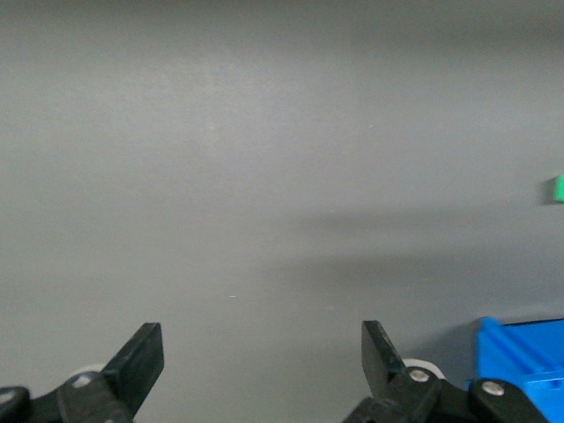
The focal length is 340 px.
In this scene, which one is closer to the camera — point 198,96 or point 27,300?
point 198,96

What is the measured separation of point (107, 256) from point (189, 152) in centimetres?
21.0

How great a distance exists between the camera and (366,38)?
47.5cm

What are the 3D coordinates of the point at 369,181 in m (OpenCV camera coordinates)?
(0.129, -0.052, 0.518)

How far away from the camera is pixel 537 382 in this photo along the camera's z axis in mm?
410

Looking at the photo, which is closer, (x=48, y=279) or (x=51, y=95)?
(x=51, y=95)

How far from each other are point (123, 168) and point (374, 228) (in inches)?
15.40

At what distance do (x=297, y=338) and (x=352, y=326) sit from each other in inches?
3.60

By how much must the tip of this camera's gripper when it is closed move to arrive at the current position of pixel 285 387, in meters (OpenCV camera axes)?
(0.012, 0.228, 0.410)

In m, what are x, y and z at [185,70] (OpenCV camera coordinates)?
(-0.141, -0.205, 0.483)

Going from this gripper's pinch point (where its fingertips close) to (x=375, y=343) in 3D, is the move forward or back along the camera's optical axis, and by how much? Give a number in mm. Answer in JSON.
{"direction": "back", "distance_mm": 37}

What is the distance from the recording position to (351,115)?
0.498 m

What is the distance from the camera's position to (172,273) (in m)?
0.543

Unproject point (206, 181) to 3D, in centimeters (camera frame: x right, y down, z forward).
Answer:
(-11.9, -5.1, 52.1)

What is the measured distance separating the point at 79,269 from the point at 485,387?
585mm

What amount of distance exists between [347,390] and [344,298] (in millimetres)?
167

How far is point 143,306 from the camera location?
0.548 m

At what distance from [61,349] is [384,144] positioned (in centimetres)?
61.6

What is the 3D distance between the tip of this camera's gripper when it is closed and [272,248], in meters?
0.371

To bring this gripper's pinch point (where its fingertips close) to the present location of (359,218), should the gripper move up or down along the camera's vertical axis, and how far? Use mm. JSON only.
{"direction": "up", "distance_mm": 58}

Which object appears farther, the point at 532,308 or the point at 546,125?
the point at 532,308

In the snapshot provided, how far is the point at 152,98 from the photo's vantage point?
49.1 centimetres

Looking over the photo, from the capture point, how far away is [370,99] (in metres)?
0.493

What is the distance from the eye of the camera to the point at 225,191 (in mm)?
524

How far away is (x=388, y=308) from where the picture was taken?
55.0cm
